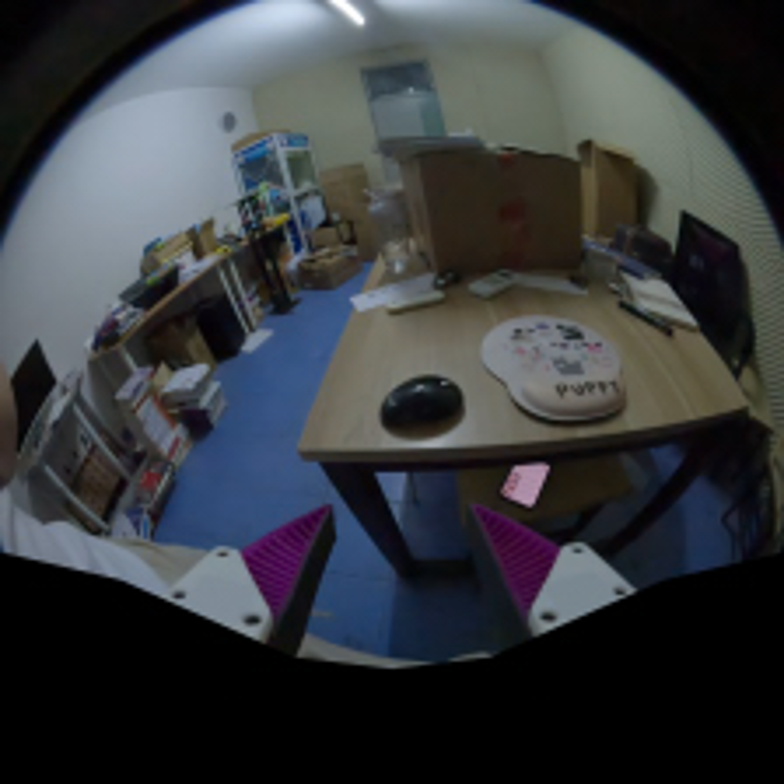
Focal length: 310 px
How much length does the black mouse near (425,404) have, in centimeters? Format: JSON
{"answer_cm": 10}
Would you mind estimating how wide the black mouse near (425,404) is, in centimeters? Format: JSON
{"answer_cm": 6}
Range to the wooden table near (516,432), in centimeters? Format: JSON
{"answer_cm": 33}
